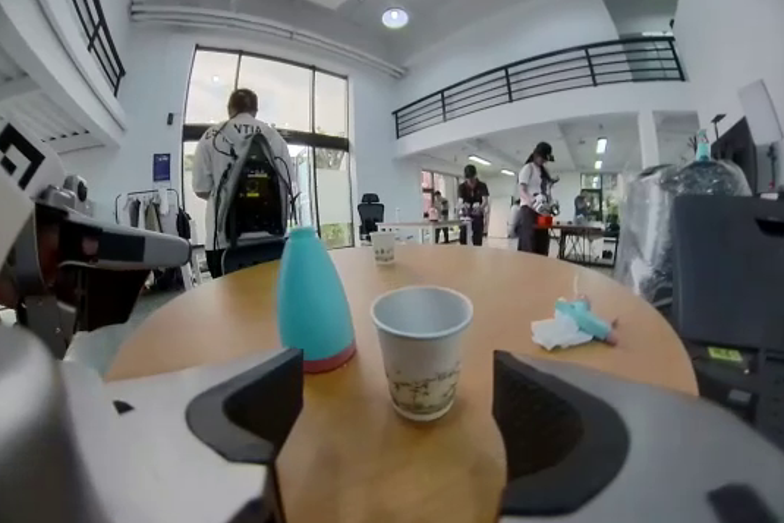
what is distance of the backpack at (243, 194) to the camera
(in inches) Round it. approx. 32 in
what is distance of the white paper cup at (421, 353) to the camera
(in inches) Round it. approx. 5 in
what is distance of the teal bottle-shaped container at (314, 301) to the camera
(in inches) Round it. approx. 8 in
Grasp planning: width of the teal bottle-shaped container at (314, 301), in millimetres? approx. 67 mm
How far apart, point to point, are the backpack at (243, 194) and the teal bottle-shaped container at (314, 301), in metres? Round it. approx. 0.89 m
